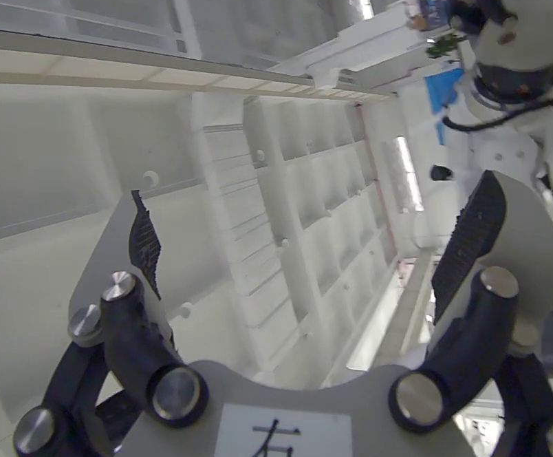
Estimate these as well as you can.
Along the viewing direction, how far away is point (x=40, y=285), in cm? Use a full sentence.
Point (x=40, y=285) lies at roughly 252 cm from the camera.

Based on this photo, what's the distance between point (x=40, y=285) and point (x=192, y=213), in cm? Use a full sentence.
Taking depth into account, point (x=40, y=285) and point (x=192, y=213) are 143 cm apart.

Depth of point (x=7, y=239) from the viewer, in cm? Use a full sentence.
The scene depth at point (x=7, y=239) is 231 cm.

